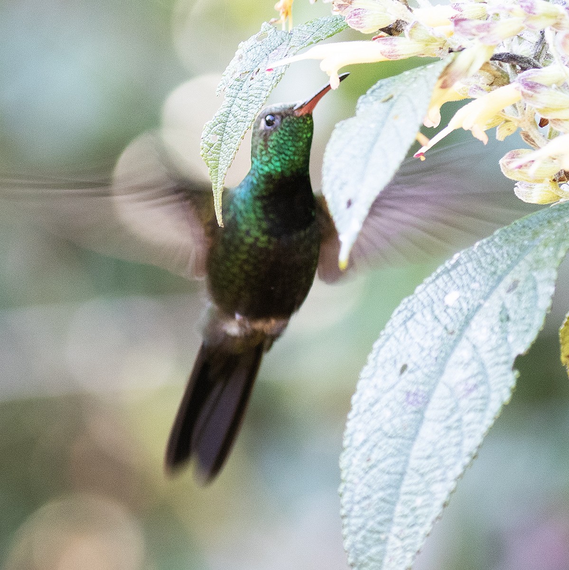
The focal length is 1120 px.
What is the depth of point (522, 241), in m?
0.23
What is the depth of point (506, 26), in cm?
22.2
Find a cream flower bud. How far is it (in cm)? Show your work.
Location: (361, 53)
Opposite edges: (267, 69), (440, 43)
Apparent size = √((440 - 267)² + (69 - 43)²) = 175 px
Actual size ≈ 3.8 cm
Distance = focal length · actual size / apparent size = 1120 · 3.8 / 175 = 24.3 cm
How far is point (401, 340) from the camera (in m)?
0.23
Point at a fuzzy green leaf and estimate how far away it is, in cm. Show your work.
Location: (252, 89)
Opposite edges: (218, 221), (319, 17)
Apparent size = √((319 - 218)² + (221 - 17)²) = 228 px
Actual size ≈ 4.8 cm
Distance = focal length · actual size / apparent size = 1120 · 4.8 / 228 = 23.6 cm
